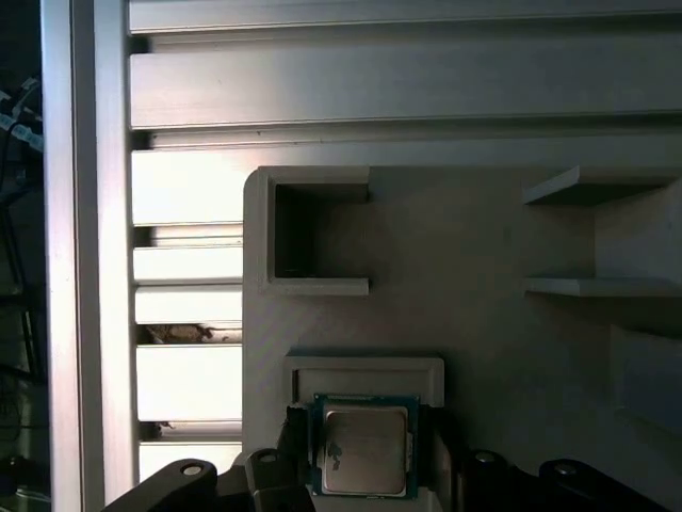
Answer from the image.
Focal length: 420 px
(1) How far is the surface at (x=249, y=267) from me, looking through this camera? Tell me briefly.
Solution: 16.4 cm or so.
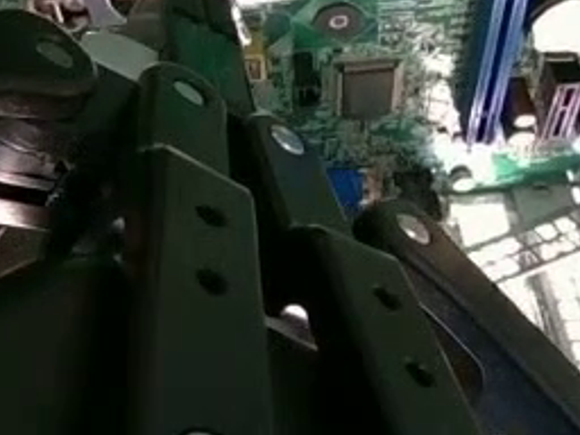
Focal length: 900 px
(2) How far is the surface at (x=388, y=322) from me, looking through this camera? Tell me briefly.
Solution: 9.5 cm or so.
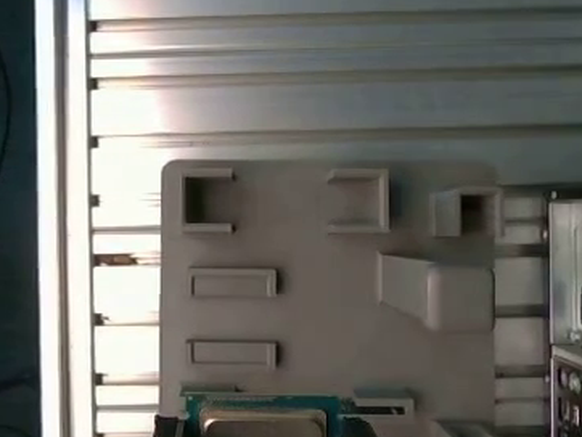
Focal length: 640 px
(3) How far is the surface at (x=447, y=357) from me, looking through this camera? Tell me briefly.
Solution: 42.8 cm or so.
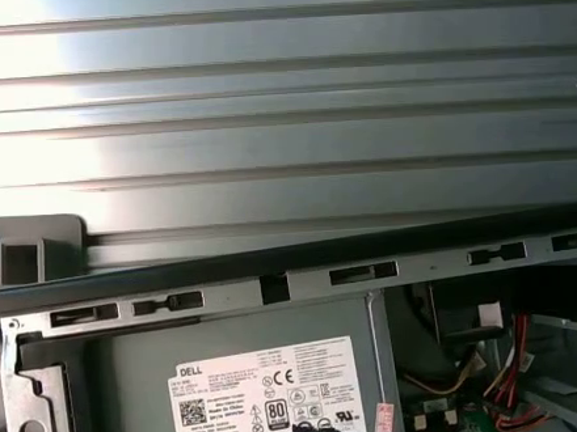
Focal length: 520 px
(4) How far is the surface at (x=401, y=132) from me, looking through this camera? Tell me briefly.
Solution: 38.4 cm or so.
